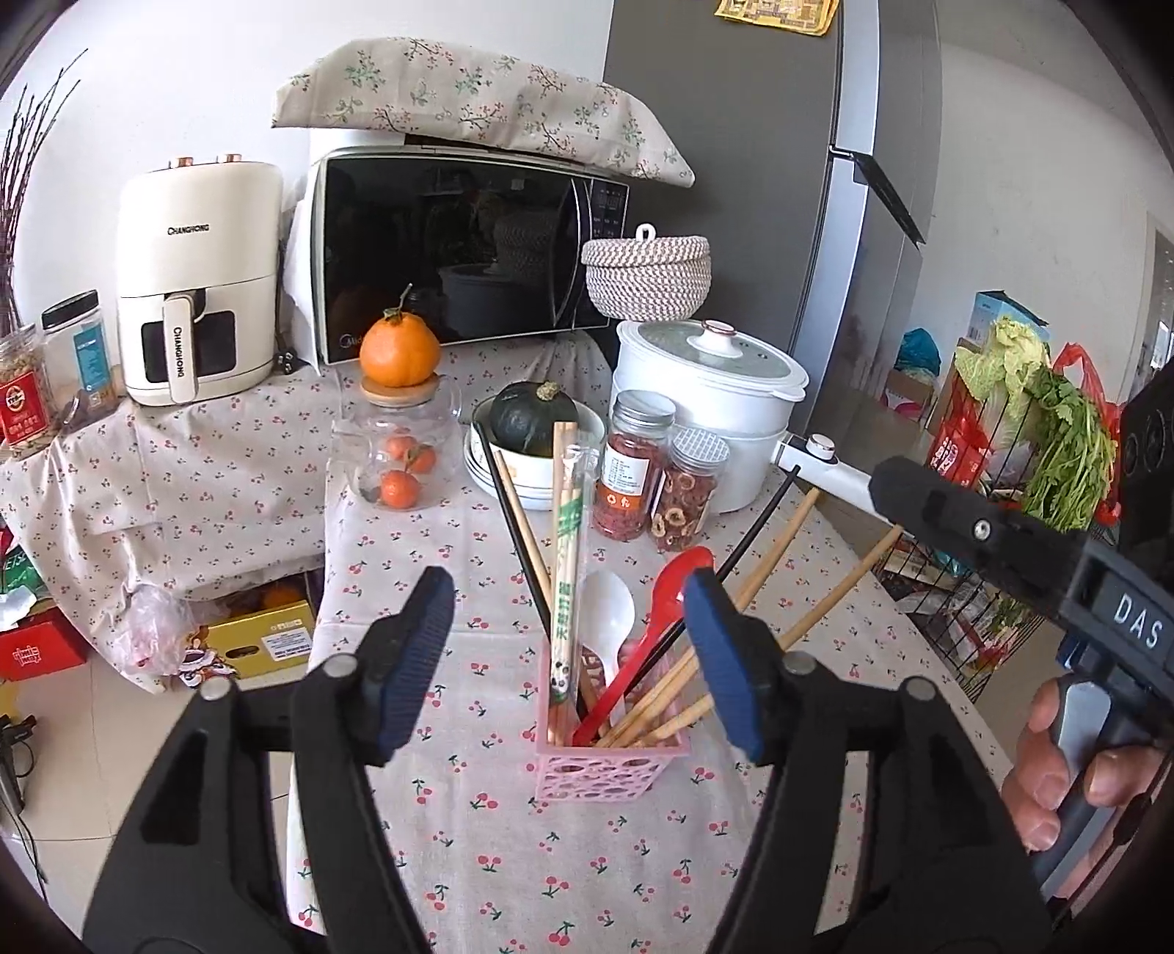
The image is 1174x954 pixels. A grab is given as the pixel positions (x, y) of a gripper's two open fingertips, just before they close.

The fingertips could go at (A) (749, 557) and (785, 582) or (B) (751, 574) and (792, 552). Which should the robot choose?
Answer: A

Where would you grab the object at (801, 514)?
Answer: [[751, 547], [795, 575]]

